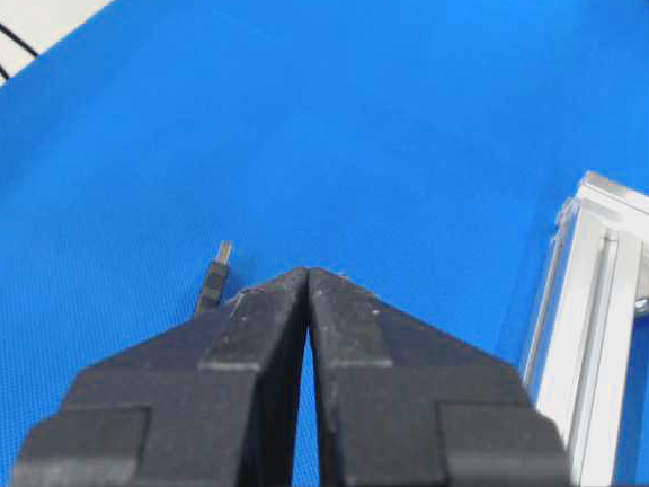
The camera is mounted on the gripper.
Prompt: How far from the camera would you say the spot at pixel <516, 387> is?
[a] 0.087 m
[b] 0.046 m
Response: [a]

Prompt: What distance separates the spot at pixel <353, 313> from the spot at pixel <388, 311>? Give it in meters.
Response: 0.006 m

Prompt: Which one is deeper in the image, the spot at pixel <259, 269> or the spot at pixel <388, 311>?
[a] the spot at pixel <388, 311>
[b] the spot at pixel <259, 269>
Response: [b]

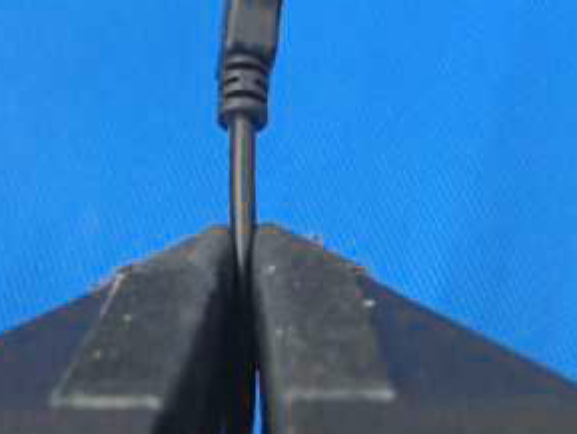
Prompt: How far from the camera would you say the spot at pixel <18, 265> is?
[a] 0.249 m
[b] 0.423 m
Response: [a]

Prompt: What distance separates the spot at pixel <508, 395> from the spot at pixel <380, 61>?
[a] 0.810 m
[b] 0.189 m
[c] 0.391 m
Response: [b]

